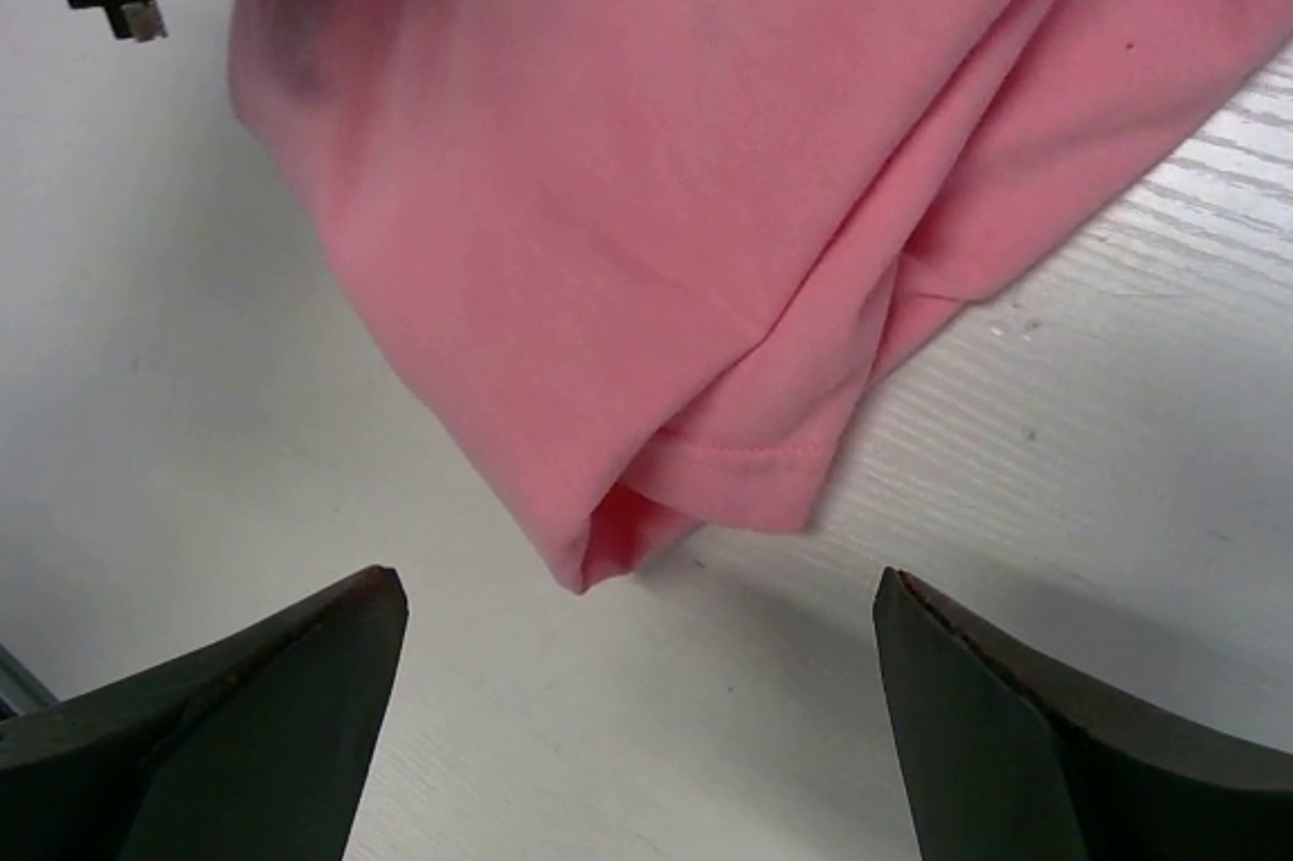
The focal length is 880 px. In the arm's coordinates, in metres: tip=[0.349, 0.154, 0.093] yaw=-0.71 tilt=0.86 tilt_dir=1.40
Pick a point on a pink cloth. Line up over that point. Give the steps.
Pink cloth: at (642, 196)
Spot straight below the gripper: (803, 516)
Offset right in the image ≈ -0.032 m
Offset up in the image ≈ 0.073 m
Image right, in the arm's axes = (cos(yaw), sin(yaw)) = (cos(-0.71), sin(-0.71)) = (0.758, -0.652)
Image up, in the arm's axes = (-sin(yaw), cos(yaw)) = (0.652, 0.758)
Move = offset right × image right + offset up × image up = -0.032 × (0.758, -0.652) + 0.073 × (0.652, 0.758) = (0.023, 0.076) m
New position = tip + move = (0.349, 0.154) + (0.023, 0.076) = (0.372, 0.230) m
Length of the move = √(0.023² + 0.076²) = 0.079 m
Lined up before moving (within 0.02 m)? 0.079 ≥ 0.02, so no
